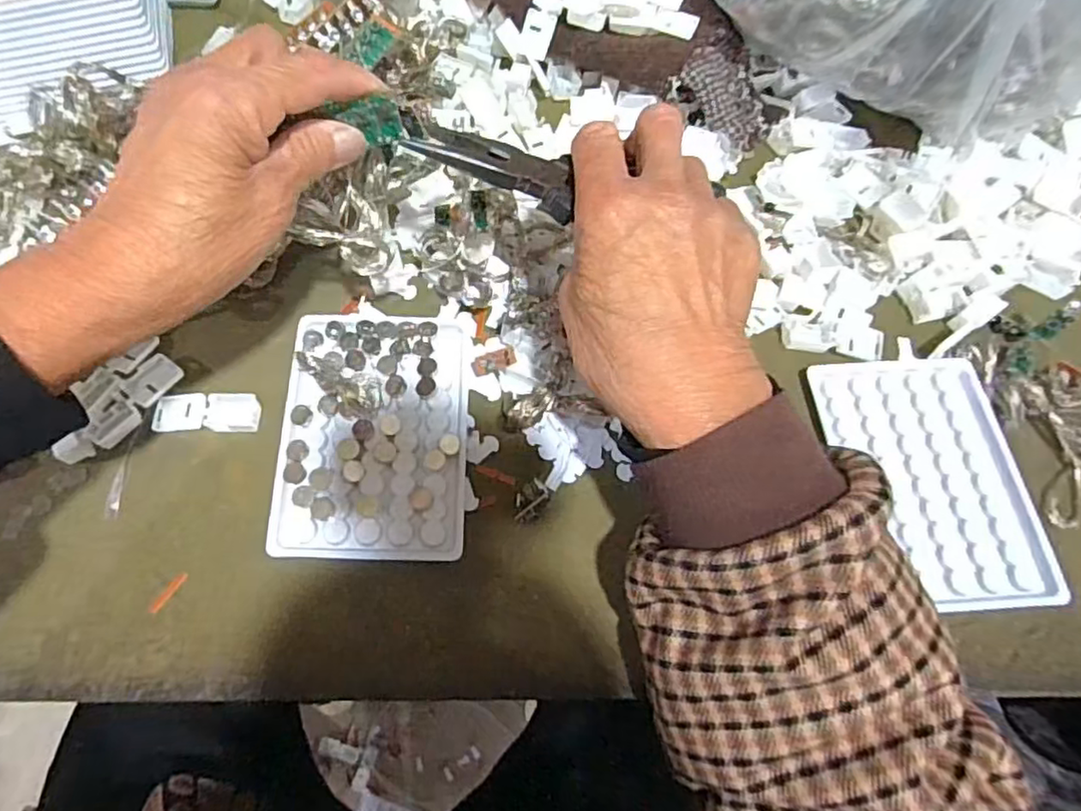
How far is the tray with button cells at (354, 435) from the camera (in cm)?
33.6
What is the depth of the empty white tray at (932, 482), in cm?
33.6
